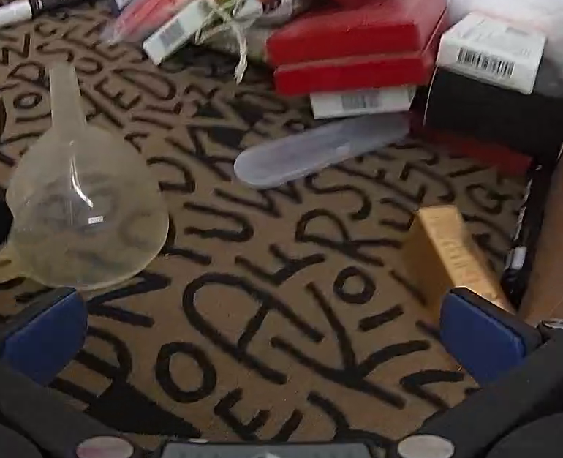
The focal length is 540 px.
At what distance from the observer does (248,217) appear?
11.69 inches

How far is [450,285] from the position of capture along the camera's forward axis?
0.25m

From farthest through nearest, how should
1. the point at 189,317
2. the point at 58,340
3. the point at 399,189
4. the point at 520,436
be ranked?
the point at 399,189 → the point at 189,317 → the point at 58,340 → the point at 520,436

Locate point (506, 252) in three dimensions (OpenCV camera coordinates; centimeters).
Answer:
(13.2, 1.6, 30.2)

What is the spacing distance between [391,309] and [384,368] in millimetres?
35

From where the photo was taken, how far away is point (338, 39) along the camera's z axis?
12.55 inches

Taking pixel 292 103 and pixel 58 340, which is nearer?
pixel 58 340

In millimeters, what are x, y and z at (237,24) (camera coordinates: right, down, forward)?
(-30, -140, 355)

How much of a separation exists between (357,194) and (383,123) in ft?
0.24

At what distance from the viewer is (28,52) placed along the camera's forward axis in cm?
39.5

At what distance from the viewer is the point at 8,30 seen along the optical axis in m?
0.41

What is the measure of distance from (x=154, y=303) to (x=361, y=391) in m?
0.10

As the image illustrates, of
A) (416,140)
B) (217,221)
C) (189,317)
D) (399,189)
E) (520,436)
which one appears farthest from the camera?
(416,140)

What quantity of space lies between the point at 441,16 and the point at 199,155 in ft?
0.67

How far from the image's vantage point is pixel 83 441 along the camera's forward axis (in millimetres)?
61

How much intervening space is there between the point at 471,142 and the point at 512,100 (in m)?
0.05

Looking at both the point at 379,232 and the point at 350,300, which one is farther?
the point at 379,232

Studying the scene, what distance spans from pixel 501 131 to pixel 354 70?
0.11m

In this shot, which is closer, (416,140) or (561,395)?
(561,395)

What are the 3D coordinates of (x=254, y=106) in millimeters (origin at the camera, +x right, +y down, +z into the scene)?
(-19, -87, 380)

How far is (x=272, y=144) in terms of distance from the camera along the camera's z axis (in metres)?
0.33

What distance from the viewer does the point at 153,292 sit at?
0.833ft

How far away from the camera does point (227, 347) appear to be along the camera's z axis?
0.24 metres
